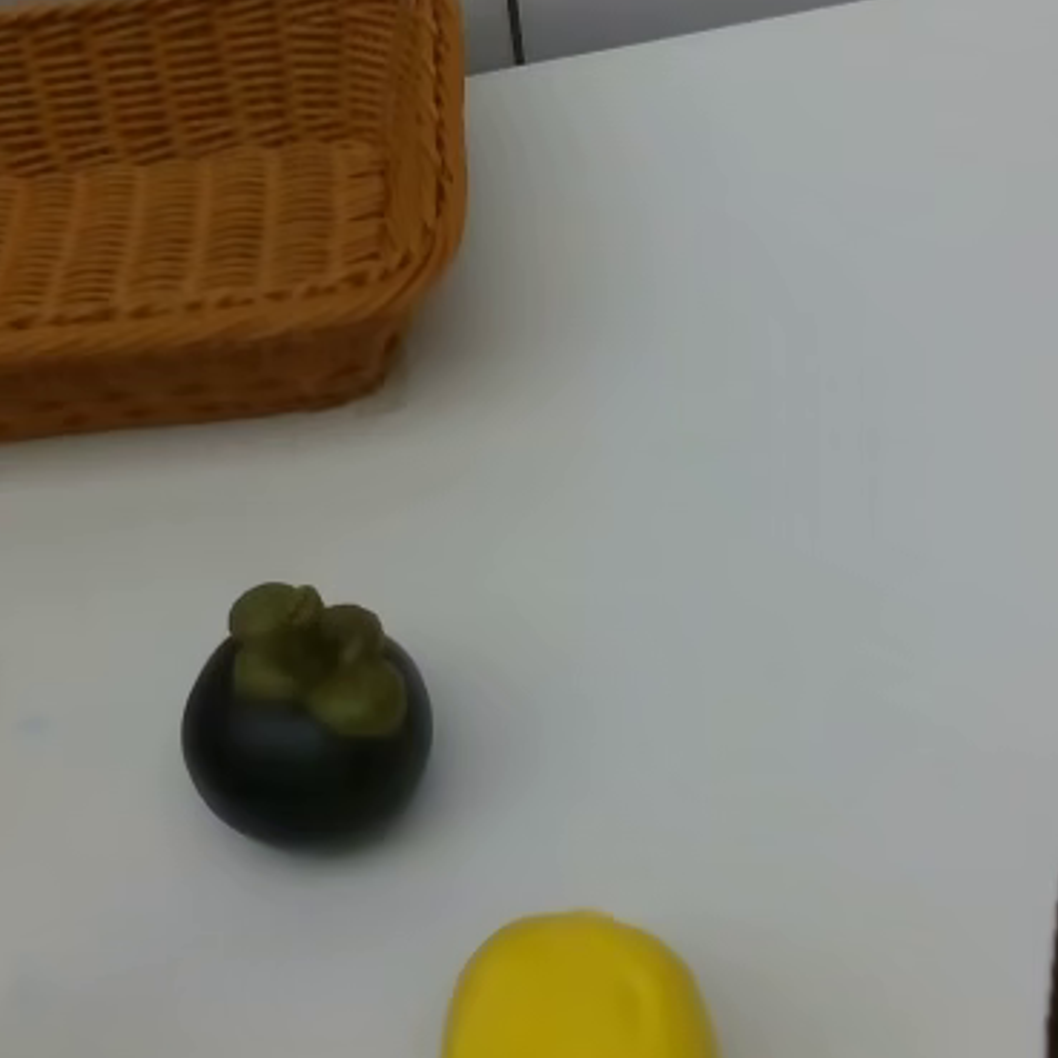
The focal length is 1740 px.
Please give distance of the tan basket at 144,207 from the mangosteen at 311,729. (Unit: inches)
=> 12.3 inches
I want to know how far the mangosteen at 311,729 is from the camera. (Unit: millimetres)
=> 409 millimetres
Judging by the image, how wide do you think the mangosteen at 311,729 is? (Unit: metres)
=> 0.059 metres
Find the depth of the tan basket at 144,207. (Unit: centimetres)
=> 66.4 centimetres
